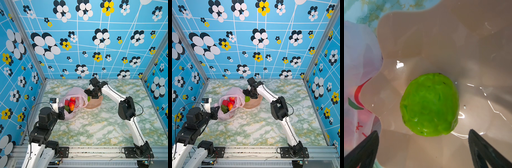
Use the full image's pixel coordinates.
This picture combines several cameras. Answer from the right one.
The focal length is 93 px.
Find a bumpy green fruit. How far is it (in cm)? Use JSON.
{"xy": [429, 104], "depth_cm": 8.8}
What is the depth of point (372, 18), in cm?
18.9
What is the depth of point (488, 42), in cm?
8.7
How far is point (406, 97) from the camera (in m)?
0.101
